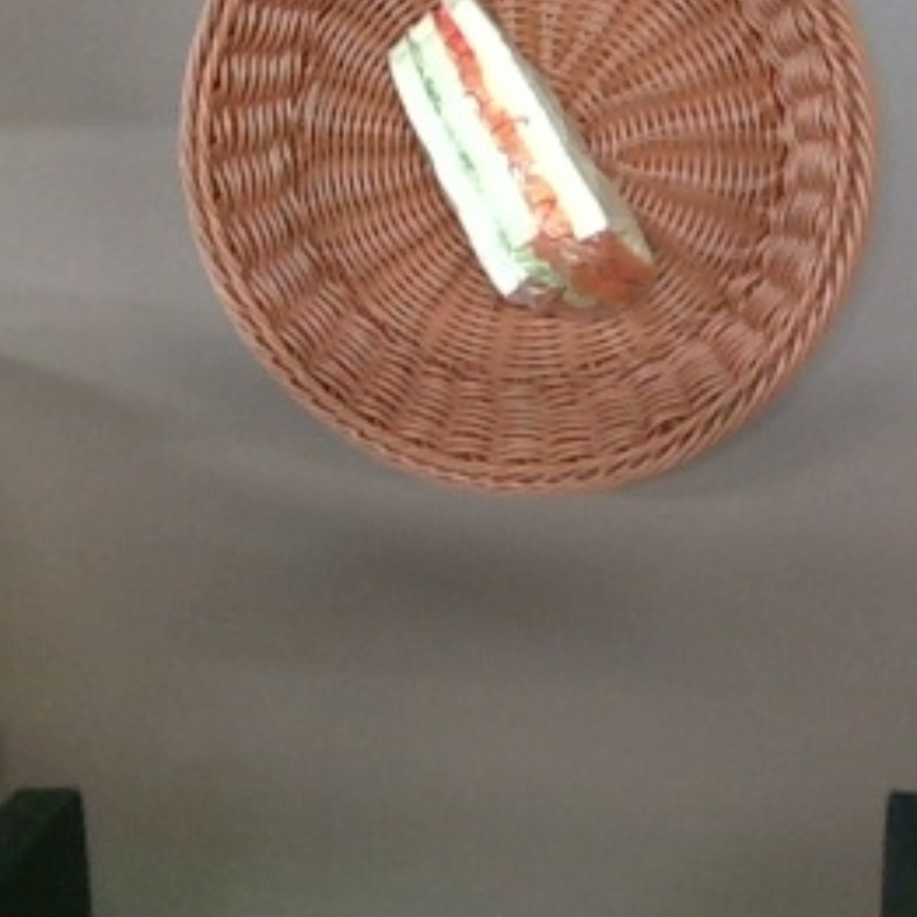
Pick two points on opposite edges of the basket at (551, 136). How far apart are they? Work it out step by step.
Real size ≈ 29.0 cm
Opposite edges: (183, 136), (873, 136)
Size in pixels = 873 − 183 = 690 px
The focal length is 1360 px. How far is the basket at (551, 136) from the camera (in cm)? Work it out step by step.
Depth = focal length × real size ÷ size in pixels = 1360 × 29.0 ÷ 690 = 57.2 cm
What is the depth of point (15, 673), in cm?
70.6
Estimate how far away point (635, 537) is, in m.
0.66
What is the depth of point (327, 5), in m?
0.60
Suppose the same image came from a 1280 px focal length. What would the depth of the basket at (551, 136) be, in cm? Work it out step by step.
Depth = focal length × real size ÷ size in pixels = 1280 × 29.0 ÷ 690 = 53.8 cm
